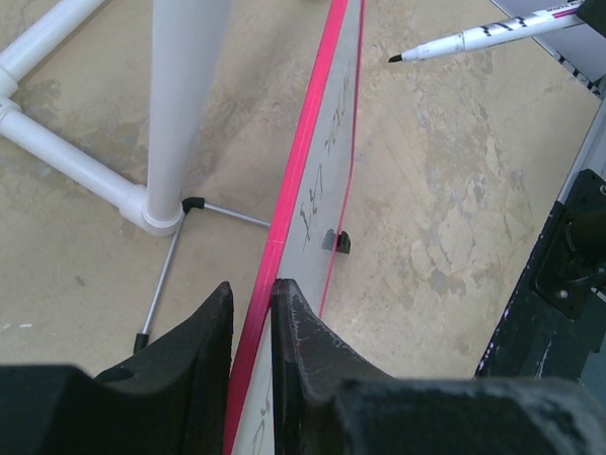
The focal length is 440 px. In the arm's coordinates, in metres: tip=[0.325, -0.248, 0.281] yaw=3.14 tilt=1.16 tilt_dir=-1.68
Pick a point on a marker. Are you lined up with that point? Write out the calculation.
Marker: pixel (557, 18)
Where the gripper would land, going straight down: (259, 286)
Gap right in the image: about 0.126 m
Gap up in the image: about 0.118 m
Image right, in the arm's axes = (cos(yaw), sin(yaw)) = (cos(3.14), sin(3.14)) = (-1.000, 0.002)
Image up, in the arm's axes = (-sin(yaw), cos(yaw)) = (-0.002, -1.000)
Move = gap right * image right + gap up * image up = 0.126 * (-1.000, 0.002) + 0.118 * (-0.002, -1.000) = (-0.126, -0.118) m
Goal = tip + move = (0.325, -0.248) + (-0.126, -0.118) = (0.199, -0.366) m
Length of the move = sqrt((-0.126)^2 + (-0.118)^2) = 0.173 m
Lined up (within 0.02 m)? 0.173 >= 0.02, so no
